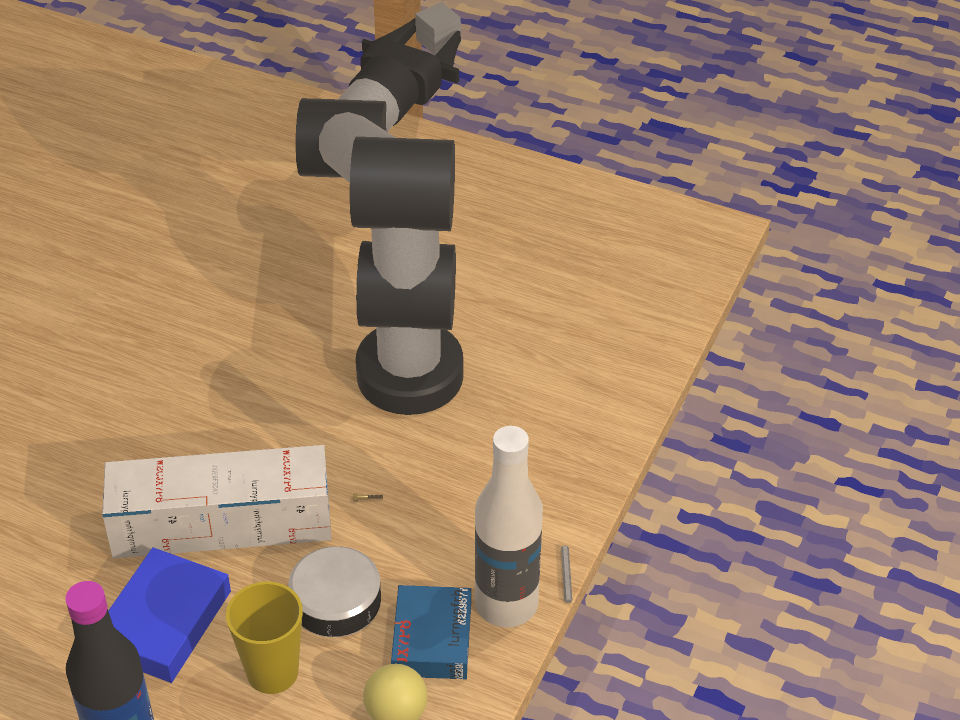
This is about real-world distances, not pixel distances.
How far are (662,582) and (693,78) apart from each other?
123.5 cm

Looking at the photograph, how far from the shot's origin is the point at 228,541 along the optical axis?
5.562 feet

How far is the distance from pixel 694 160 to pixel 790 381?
1.890 feet

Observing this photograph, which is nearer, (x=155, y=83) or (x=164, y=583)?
(x=164, y=583)

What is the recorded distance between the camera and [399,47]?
2025 millimetres

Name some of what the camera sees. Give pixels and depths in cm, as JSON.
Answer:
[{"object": "bottle", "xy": [508, 535], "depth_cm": 154.3}, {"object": "box", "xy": [216, 501], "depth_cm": 165.6}]

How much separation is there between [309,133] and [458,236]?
8.56 inches

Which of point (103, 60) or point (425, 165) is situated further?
point (103, 60)

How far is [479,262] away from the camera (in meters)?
1.988

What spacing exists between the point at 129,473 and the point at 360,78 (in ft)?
1.834

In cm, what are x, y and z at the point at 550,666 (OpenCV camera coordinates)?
(10.0, 43.6, 250.7)

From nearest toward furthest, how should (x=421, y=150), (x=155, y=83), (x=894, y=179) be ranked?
(x=421, y=150) → (x=155, y=83) → (x=894, y=179)

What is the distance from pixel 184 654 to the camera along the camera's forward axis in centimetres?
160.5

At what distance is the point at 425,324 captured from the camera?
1748 millimetres

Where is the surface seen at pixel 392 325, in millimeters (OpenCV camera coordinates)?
(-87, -34, 1753)

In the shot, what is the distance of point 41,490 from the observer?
5.754 ft

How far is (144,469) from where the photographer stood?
168.3 centimetres

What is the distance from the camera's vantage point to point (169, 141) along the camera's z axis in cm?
213.5
